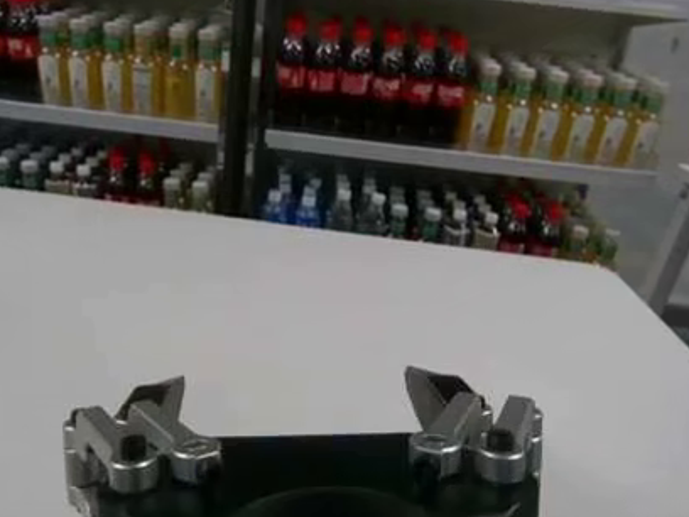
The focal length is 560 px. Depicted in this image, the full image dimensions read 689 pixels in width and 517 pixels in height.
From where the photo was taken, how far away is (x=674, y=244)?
47.24 inches

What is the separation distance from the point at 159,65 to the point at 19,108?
1.124 ft

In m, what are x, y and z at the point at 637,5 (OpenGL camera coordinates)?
(0.591, 0.514, -1.209)

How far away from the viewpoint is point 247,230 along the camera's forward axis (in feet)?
1.916

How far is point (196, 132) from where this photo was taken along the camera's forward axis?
1260mm

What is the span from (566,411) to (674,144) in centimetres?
112.8

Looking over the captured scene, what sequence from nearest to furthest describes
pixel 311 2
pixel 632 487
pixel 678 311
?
pixel 632 487
pixel 311 2
pixel 678 311

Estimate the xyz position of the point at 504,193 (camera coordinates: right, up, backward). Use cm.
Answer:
(40.2, 16.6, -148.5)

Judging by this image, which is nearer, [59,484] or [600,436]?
[59,484]

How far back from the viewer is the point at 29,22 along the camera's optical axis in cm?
118.9

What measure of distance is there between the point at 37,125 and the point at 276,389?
4.789 feet

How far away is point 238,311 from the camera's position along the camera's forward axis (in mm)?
446

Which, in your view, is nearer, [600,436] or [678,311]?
[600,436]

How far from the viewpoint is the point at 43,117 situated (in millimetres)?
1227

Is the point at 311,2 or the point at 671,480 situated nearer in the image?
the point at 671,480

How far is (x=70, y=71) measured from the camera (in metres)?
1.224

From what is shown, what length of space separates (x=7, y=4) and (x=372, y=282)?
46.68 inches

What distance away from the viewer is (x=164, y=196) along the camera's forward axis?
135.2 centimetres

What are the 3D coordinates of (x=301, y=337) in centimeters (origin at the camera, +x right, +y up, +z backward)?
(-3.4, -6.0, -42.9)

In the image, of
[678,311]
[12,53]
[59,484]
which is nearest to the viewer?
[59,484]

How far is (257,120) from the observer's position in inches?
48.46

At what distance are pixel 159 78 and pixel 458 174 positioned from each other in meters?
0.820

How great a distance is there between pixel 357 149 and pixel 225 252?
2.622ft
